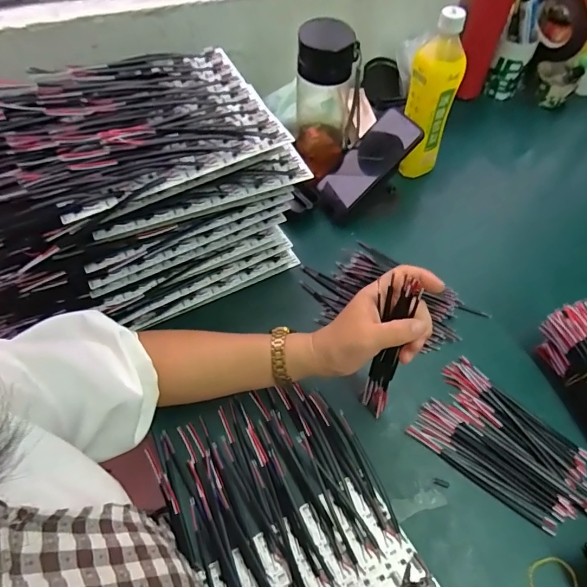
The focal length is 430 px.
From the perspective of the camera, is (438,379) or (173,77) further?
(173,77)

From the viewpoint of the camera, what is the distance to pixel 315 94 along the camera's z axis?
68.6cm

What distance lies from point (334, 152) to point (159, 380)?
44.9 cm

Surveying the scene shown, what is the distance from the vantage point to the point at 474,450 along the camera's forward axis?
44.2cm

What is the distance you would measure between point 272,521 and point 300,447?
0.256 ft

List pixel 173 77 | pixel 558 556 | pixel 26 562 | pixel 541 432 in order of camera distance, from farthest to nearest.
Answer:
1. pixel 173 77
2. pixel 541 432
3. pixel 558 556
4. pixel 26 562

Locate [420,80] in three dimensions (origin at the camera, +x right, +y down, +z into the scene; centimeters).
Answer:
(17.7, -28.6, 62.1)

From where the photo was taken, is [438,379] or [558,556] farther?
[438,379]

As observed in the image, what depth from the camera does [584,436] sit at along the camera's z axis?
46.3cm

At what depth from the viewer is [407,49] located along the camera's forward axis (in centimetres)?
76.4

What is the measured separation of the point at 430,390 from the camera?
49.2 centimetres

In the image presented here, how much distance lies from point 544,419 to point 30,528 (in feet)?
1.671

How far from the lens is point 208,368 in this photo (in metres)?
0.424

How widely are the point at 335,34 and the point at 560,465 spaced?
22.46 inches

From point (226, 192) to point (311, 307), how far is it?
0.237 metres

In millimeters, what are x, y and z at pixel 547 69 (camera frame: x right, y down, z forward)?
(503, -431, 876)

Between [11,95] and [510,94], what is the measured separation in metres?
0.853

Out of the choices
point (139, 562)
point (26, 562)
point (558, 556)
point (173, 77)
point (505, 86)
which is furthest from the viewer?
point (505, 86)

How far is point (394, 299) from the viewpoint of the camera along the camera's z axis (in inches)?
15.29

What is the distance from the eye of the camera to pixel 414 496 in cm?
41.6

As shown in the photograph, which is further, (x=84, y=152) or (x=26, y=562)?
(x=84, y=152)

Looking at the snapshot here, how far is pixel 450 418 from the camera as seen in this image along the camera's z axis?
465mm

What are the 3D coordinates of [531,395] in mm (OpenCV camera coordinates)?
(293, 127, 496)
